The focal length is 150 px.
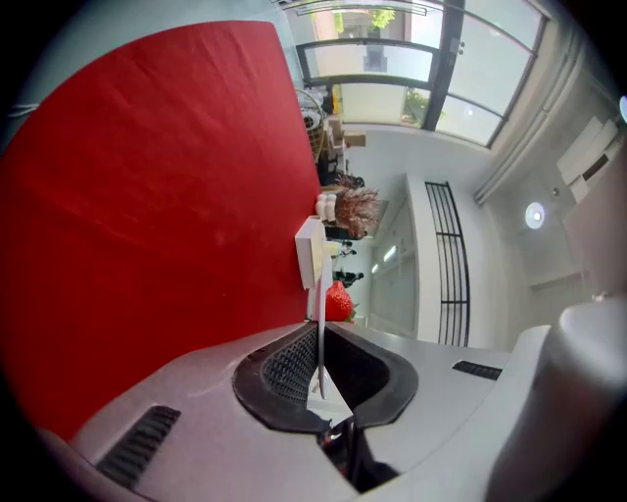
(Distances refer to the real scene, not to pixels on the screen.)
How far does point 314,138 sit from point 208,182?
2703mm

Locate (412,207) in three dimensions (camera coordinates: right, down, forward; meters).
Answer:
(2.189, -0.966, 2.993)

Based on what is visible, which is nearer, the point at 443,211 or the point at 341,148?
the point at 341,148

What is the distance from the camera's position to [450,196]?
3043mm

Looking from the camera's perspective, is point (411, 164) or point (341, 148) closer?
point (341, 148)

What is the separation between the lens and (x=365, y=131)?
2.533 metres

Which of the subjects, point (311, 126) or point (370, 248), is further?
point (370, 248)

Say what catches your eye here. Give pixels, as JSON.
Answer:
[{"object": "strawberry", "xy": [338, 301]}]

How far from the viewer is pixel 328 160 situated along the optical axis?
8.080 ft

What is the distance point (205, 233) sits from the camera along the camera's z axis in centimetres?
14.3

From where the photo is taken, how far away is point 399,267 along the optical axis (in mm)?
3994

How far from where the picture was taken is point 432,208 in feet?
9.998

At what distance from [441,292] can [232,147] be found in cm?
364.6

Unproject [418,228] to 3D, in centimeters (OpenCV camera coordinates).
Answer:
(217.5, -44.2, 280.8)

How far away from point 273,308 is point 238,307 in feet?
0.402

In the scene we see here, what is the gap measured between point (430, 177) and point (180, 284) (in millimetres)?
4836

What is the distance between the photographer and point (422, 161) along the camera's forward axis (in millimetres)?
2823

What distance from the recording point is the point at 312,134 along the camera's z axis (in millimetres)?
2083
